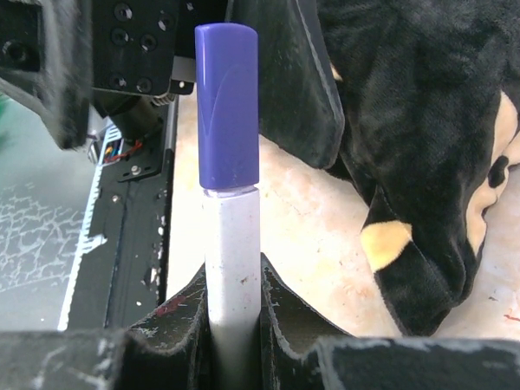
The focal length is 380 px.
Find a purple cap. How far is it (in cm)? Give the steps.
Pixel: (226, 41)
Endpoints: (226, 23), (230, 187)
Size in pixels = √((230 - 226)² + (187 - 23)²) = 164 px
Real size ≈ 3.0 cm
Distance from the camera = focal length · real size / size in pixels = 380 · 3.0 / 164 = 7.0 cm
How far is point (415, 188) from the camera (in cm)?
27.8
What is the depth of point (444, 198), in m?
0.271
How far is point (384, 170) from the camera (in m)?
0.299
